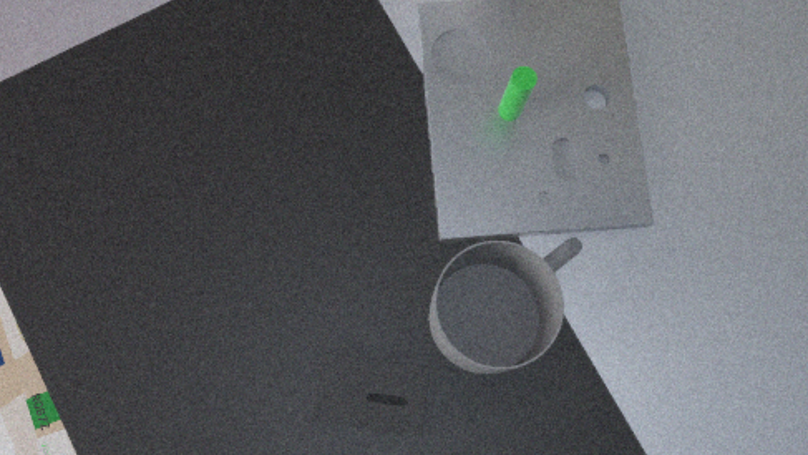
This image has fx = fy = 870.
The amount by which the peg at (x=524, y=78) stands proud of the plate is 0.050m.
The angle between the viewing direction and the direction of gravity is 14°.
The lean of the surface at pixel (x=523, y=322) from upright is 90°.
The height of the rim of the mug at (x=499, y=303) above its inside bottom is 0.055m.
